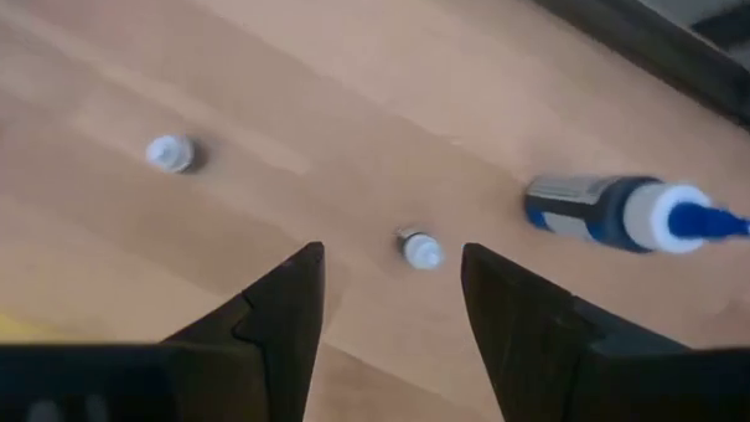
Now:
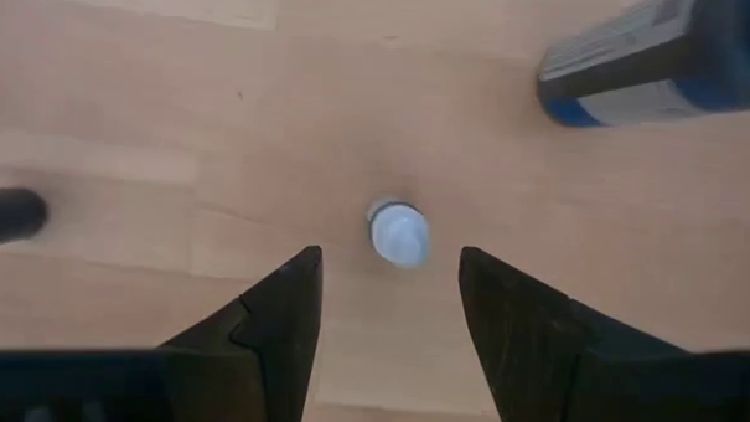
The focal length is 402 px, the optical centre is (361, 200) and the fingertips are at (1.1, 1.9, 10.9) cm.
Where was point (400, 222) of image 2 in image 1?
[428, 243]
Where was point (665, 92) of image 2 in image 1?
[583, 226]
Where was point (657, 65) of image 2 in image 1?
[581, 212]
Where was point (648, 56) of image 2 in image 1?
[579, 206]
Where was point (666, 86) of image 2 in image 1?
[583, 223]
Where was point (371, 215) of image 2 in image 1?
[407, 235]
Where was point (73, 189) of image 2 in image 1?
[226, 151]
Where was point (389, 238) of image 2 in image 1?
[420, 250]
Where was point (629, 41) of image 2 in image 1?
[574, 195]
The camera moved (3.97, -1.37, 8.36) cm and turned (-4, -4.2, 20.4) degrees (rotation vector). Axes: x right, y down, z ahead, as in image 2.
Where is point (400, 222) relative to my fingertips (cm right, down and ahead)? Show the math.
In image 1: (428, 243)
Lens distortion: small
Corrected for the turn = (428, 243) rotated by (4, 4.2, -20.4) degrees = (464, 184)
Shift in x = 464 − 400 = 64 px
Pixels from centre = 464 − 361 = 103 px
Depth = (focal length × move right − pixels from centre × move ahead) ÷ shift = (402 × 3.97 − 103 × 8.36) ÷ 64 = (1595.94 − 861.08) ÷ 64 = 734.86 ÷ 64 = 11.5 cm
Right of the camera = (x − centre x) × depth ÷ focal length = (400 − 361) × 11.5 ÷ 402 = 1.1 cm
Down from the camera = (y − centre y) × depth ÷ focal length = (222 − 200) × 11.5 ÷ 402 = 0.6 cm
From the fingertips = (right, down, depth) − fingertips = (1.1, 0.6, 11.5) − (1.1, 1.9, 10.9) = (0.0, -1.3, 0.6) cm
Would the fingertips close on that exact spot? maybe
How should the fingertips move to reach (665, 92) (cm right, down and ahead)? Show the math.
In image 1: (583, 226)
Lens distortion: small
Corrected for the turn = (583, 226) rotated by (4, 4.2, -20.4) degrees = (614, 111)
Shift in x = 614 − 665 = -51 px
Pixels from centre = 614 − 361 = 253 px
Depth = (focal length × move right − pixels from centre × move ahead) ÷ shift = (402 × 3.97 − 253 × 8.36) ÷ (-51) = (1595.94 − 2115.08) ÷ (-51) = -519.14 ÷ (-51) = 10.2 cm
Right of the camera = (x − centre x) × depth ÷ focal length = (665 − 361) × 10.2 ÷ 402 = 7.7 cm
Down from the camera = (y − centre y) × depth ÷ focal length = (92 − 200) × 10.2 ÷ 402 = -2.7 cm
From the fingertips = (right, down, depth) − fingertips = (7.7, -2.7, 10.2) − (1.1, 1.9, 10.9) = (6.6, -4.6, -0.7) cm
Would the fingertips close on that exact spot? no
